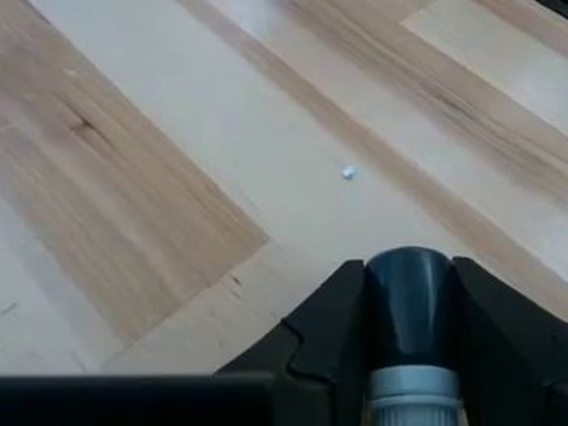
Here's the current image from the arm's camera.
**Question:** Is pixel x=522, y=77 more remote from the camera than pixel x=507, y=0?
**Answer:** No.

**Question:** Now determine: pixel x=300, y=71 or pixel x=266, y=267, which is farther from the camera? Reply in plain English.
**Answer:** The farther one is pixel x=300, y=71.

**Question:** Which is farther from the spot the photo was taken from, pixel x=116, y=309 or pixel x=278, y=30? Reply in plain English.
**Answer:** Farther: pixel x=278, y=30

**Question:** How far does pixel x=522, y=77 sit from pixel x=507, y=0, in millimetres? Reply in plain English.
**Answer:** About 44 mm.

